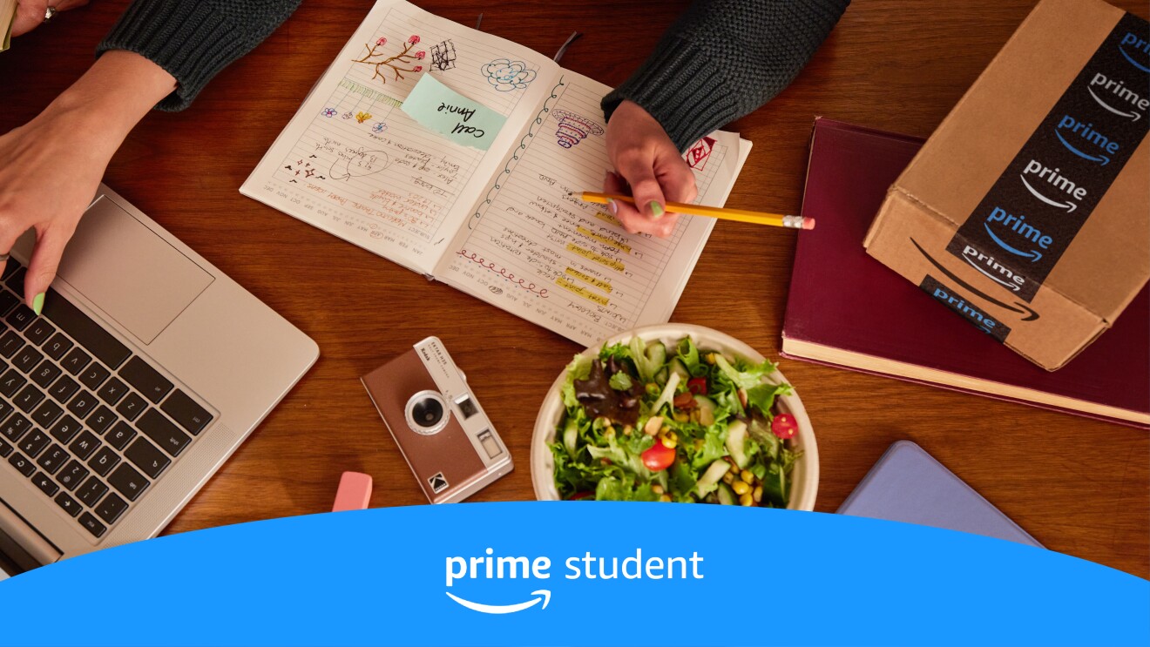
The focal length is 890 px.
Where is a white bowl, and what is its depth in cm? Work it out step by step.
Pixel: (669, 339)
Edges: (541, 408), (809, 420)
Size in pixels = sqrt((809 - 541)^2 + (420 - 408)^2) = 268 px
Physical size ≈ 16.7 cm
Depth = focal length * physical size / size in pixels = 890 * 16.7 / 268 = 55.5 cm
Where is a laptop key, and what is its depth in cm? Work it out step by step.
Pixel: (84, 330)
Edges: (43, 298), (123, 362)
Size in pixels = sqrt((123 - 43)^2 + (362 - 298)^2) = 102 px
Physical size ≈ 7.5 cm
Depth = focal length * physical size / size in pixels = 890 * 7.5 / 102 = 65.4 cm
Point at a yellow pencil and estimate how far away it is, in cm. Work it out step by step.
Pixel: (714, 212)
Edges: (581, 196), (813, 225)
Size in pixels = sqrt((813 - 581)^2 + (225 - 196)^2) = 234 px
Physical size ≈ 16.2 cm
Depth = focal length * physical size / size in pixels = 890 * 16.2 / 234 = 61.6 cm
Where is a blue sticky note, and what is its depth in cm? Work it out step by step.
Pixel: (452, 114)
Edges: (409, 94), (496, 135)
Size in pixels = sqrt((496 - 409)^2 + (135 - 94)^2) = 96 px
Physical size ≈ 8.0 cm
Depth = focal length * physical size / size in pixels = 890 * 8.0 / 96 = 74.2 cm
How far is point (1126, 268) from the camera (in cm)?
54.8
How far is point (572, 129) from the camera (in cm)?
73.5
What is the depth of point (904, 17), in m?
0.75
